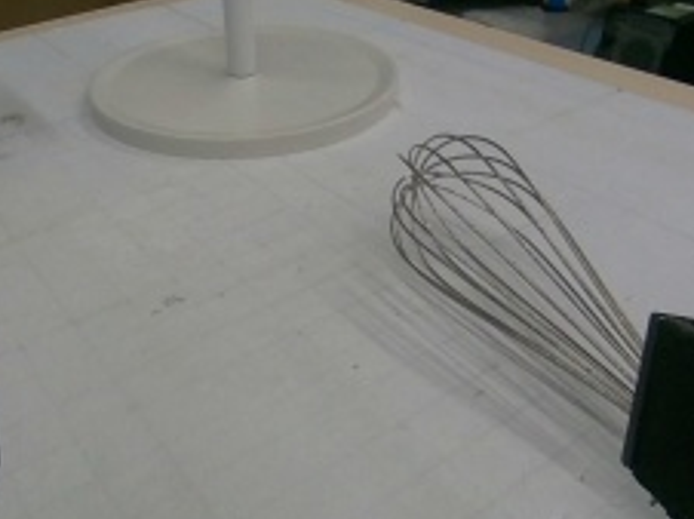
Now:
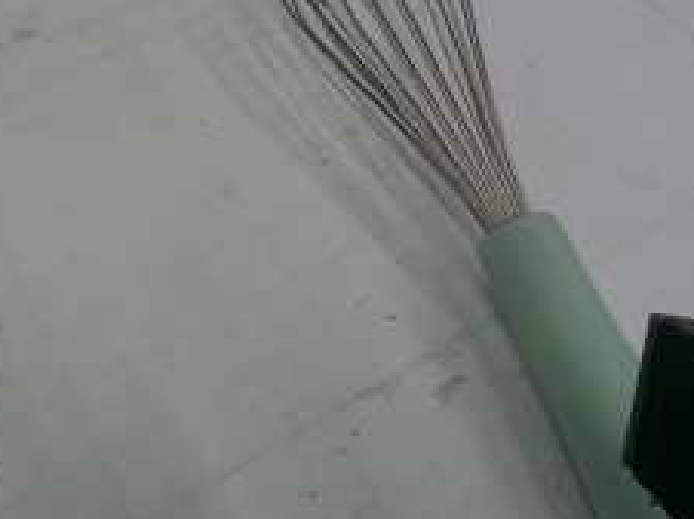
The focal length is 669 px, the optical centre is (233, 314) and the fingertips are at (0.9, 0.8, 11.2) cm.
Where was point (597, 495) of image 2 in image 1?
out of view
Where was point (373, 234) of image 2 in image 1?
[549, 456]
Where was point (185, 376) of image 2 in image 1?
out of view
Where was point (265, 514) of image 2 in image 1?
out of view
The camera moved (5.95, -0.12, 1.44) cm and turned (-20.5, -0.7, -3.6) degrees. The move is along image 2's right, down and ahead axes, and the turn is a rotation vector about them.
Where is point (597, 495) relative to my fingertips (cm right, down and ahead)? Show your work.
Match in image 1: out of view, so can't triangulate
Depth ~ 14.8 cm
Right of the camera = (x - centre x) * depth / focal length = (597 - 233) * 14.8 / 669 = 8.1 cm
Down from the camera = (y - centre y) * depth / focal length = (495 - 314) * 14.8 / 669 = 4.0 cm
From the fingertips = (right, down, depth) - fingertips = (8.1, 4.0, 14.8) - (0.9, 0.8, 11.2) = (7.2, 3.2, 3.6) cm
Between the fingers? no
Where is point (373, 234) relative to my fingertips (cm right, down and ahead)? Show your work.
Match in image 1: (549, 456)
Lens distortion: small
With the camera's turn undone = (549, 456) rotated by (20.5, 0.7, 3.6) degrees = (552, 234)
Disparity in x = 552 - 373 = 179 px
Pixels from centre = 552 - 233 = 319 px
Depth = (focal length * move right - pixels from centre * move ahead) / disparity = (669 * 5.95 - 319 * 1.44) / 179 = (3980.55 - 459.36) / 179 = 3521.19 / 179 = 19.7 cm
Right of the camera = (x - centre x) * depth / focal length = (373 - 233) * 19.7 / 669 = 4.1 cm
Down from the camera = (y - centre y) * depth / focal length = (234 - 314) * 19.7 / 669 = -2.4 cm
From the fingertips = (right, down, depth) - fingertips = (4.1, -2.4, 19.7) - (0.9, 0.8, 11.2) = (3.2, -3.2, 8.5) cm
Between the fingers? no
